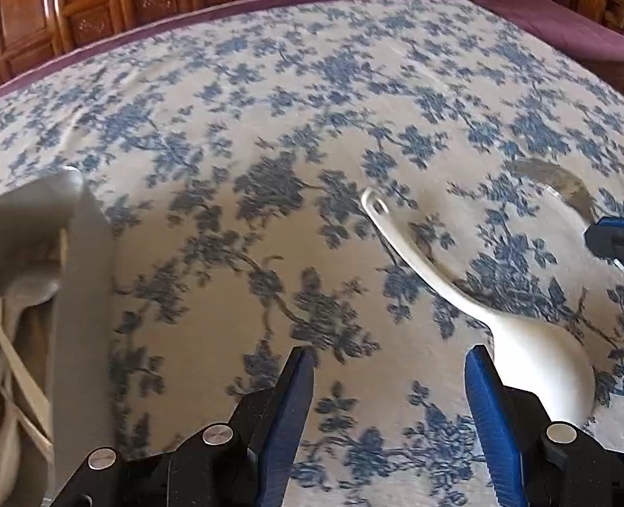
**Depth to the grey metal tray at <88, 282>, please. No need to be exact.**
19 centimeters

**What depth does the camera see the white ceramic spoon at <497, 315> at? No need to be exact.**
18 centimeters

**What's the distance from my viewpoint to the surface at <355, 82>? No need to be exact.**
36 centimeters

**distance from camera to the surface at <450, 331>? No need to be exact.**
19 centimeters

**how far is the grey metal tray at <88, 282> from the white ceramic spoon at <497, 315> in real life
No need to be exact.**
21 centimeters

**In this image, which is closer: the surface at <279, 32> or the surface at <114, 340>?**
the surface at <114, 340>

